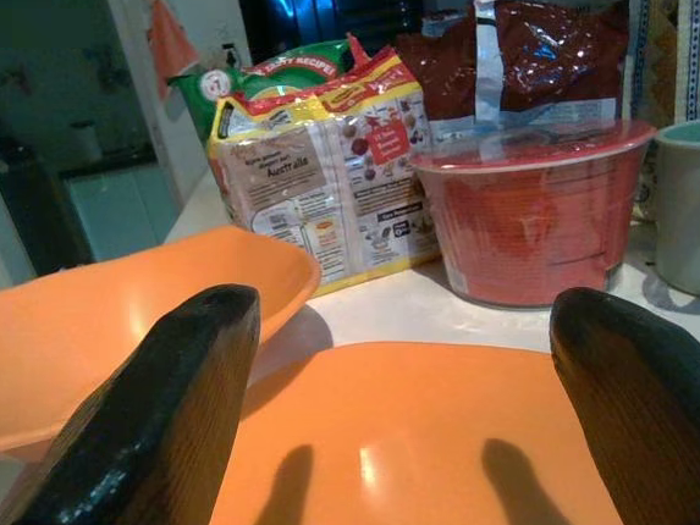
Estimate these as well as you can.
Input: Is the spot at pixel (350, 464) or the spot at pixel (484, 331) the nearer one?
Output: spot at pixel (350, 464)
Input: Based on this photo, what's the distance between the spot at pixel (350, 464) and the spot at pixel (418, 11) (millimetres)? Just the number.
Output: 406
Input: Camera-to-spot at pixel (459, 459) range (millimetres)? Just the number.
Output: 167
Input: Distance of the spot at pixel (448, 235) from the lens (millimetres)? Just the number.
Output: 280
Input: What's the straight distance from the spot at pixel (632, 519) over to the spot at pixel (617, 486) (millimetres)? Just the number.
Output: 5
